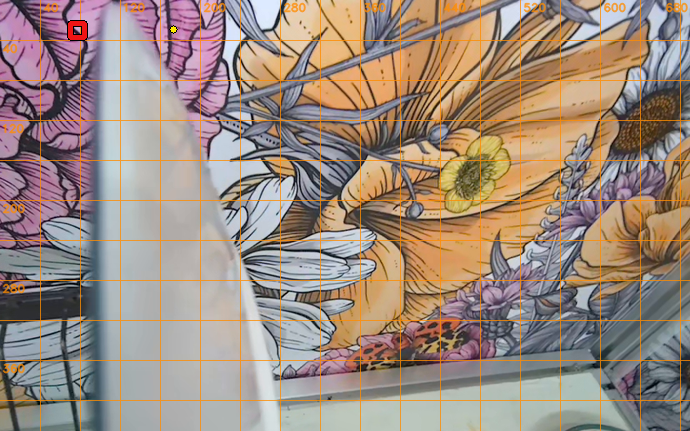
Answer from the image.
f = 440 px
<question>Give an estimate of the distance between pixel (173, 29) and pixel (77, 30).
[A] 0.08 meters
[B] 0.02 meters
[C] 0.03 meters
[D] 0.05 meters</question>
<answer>D</answer>
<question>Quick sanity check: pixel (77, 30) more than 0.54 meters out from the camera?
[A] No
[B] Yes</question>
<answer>A</answer>
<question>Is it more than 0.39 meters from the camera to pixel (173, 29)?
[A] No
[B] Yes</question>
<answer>A</answer>
